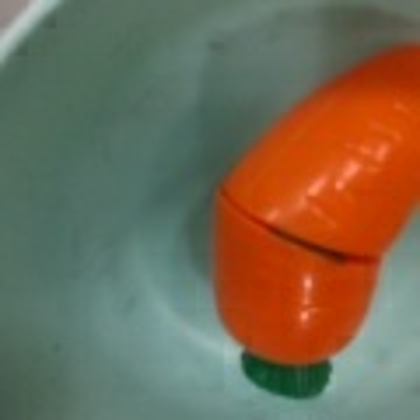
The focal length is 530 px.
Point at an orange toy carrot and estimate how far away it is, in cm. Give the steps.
Position in the image: (306, 222)
Edges: (236, 171), (390, 238)
Apparent span = √((390 − 236)² + (238 − 171)²) = 168 px
True span ≈ 3.0 cm
Depth = focal length × true span ÷ apparent span = 530 × 3.0 ÷ 168 = 9.5 cm
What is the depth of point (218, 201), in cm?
9.9
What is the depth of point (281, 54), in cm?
10.9
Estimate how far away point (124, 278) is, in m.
0.127
